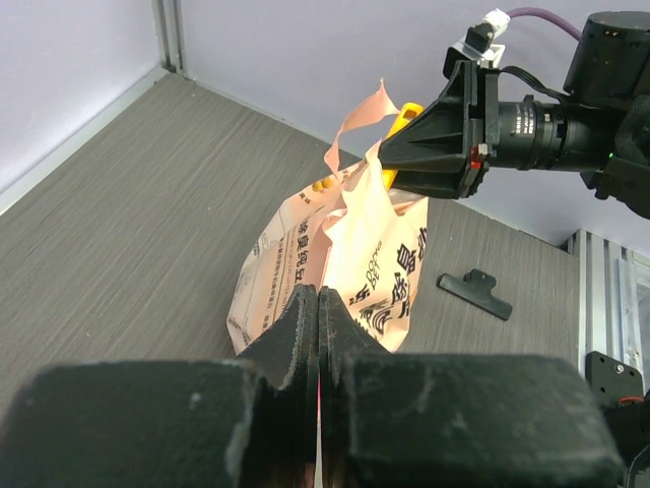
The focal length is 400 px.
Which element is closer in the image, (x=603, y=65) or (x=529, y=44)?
(x=603, y=65)

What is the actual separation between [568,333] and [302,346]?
1.819 feet

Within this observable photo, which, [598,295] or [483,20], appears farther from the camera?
[598,295]

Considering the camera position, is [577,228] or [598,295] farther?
[577,228]

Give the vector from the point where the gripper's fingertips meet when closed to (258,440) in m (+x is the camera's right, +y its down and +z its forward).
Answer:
(-0.004, 0.002, -0.109)

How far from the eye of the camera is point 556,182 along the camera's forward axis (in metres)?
0.586

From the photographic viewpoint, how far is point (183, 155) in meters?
0.549

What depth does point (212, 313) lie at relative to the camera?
44.1 centimetres

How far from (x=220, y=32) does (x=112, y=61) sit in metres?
0.162

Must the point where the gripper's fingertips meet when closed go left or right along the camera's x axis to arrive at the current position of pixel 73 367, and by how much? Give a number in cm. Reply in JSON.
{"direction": "left", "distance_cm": 1.8}

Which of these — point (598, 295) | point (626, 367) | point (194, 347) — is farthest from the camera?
point (598, 295)

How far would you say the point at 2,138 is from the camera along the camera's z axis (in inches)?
17.88

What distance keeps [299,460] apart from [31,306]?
0.451 meters

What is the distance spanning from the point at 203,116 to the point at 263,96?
11.4cm

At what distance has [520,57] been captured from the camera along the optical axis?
47.7 centimetres

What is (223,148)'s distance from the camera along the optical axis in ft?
1.870

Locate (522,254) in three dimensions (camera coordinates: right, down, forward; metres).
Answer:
(0.289, 0.012, 0.583)

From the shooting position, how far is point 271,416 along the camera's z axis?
0.047 meters

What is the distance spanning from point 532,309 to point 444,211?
0.594ft

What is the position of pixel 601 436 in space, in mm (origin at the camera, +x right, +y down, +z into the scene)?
(22, 15, 31)

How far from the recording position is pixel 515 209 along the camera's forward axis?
64.4 cm

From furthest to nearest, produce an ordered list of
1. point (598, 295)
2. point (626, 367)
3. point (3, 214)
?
1. point (598, 295)
2. point (626, 367)
3. point (3, 214)

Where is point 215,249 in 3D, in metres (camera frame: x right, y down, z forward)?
(-0.133, 0.004, 0.484)

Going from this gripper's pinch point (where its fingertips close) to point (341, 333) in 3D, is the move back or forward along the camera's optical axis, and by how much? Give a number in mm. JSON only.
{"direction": "back", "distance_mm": 54}

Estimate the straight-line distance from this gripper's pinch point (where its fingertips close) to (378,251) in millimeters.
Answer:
102

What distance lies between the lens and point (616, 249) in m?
0.628

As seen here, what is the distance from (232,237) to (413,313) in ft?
0.803
